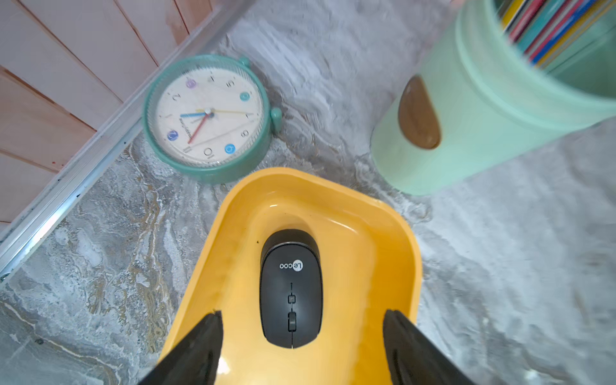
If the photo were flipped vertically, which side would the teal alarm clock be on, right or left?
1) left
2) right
1
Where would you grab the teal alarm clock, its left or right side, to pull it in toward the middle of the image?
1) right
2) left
1
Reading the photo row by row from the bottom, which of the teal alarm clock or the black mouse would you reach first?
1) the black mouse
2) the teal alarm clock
1
